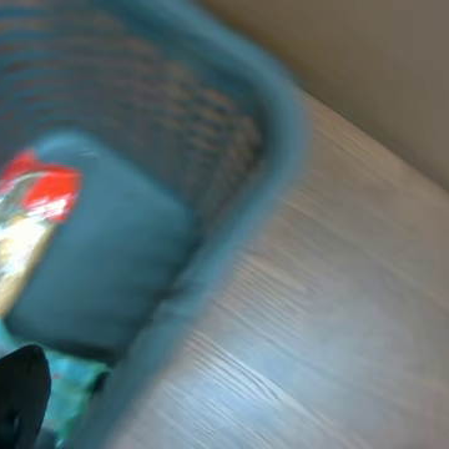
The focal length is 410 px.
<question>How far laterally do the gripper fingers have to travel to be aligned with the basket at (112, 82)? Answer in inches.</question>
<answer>5.1 in left.</answer>
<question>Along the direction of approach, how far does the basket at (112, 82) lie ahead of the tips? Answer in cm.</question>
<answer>Around 31.7 cm.</answer>
